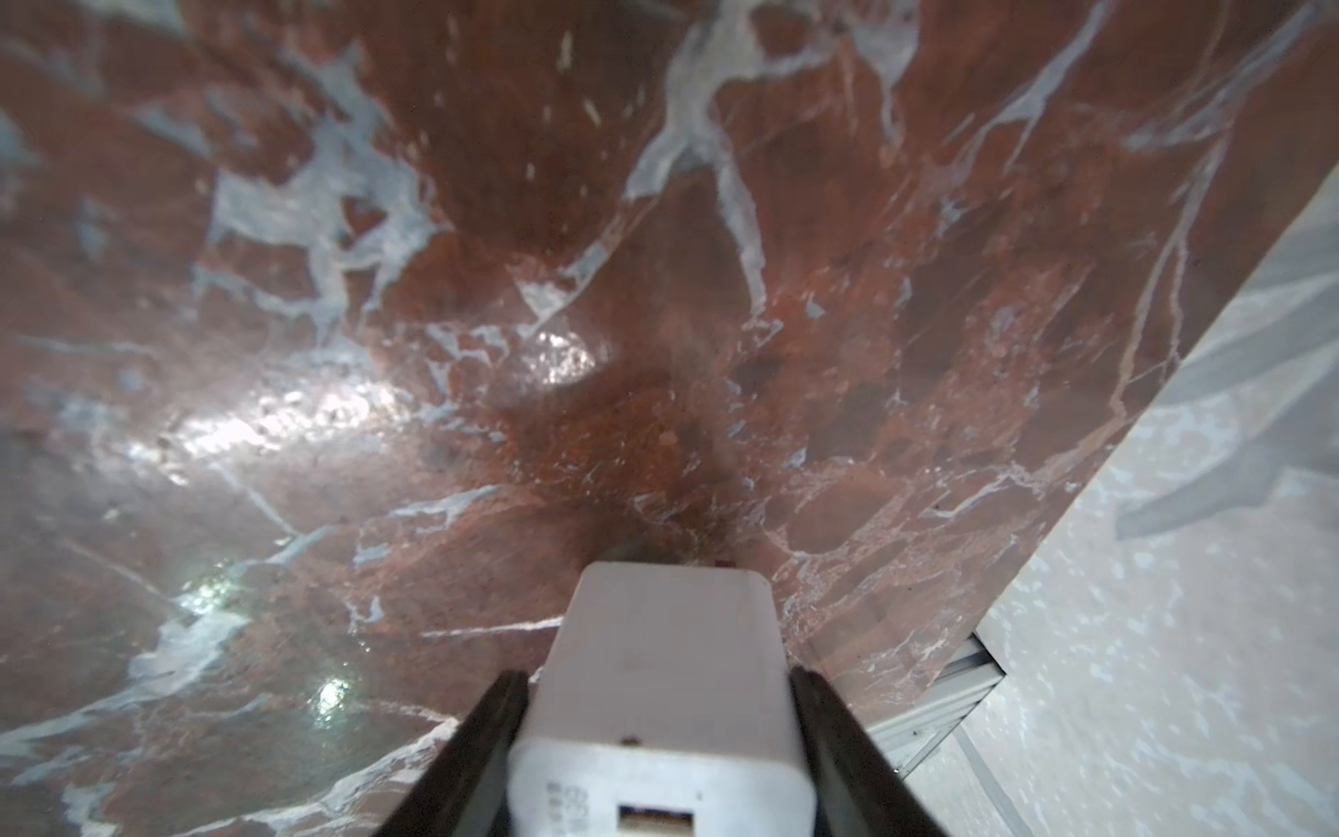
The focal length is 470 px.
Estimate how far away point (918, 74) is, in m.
0.073
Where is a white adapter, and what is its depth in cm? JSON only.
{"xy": [657, 739], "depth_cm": 7.2}
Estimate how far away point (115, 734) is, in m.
0.111
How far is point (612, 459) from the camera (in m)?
0.104
